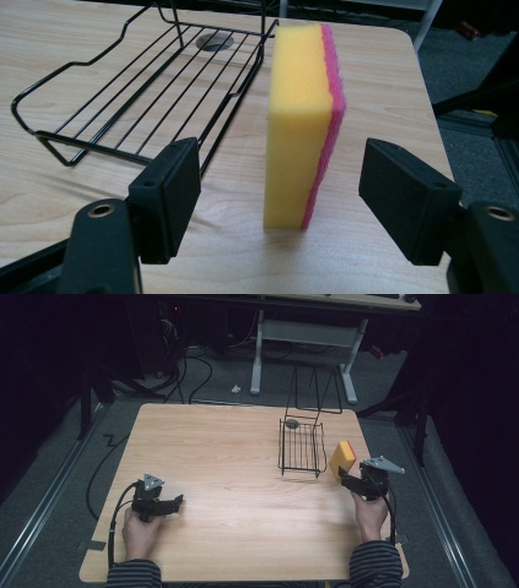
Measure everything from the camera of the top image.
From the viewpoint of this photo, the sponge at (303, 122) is 4.1 inches away.
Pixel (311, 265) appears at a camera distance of 6.6 inches.
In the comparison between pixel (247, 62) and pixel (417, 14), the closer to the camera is pixel (247, 62).
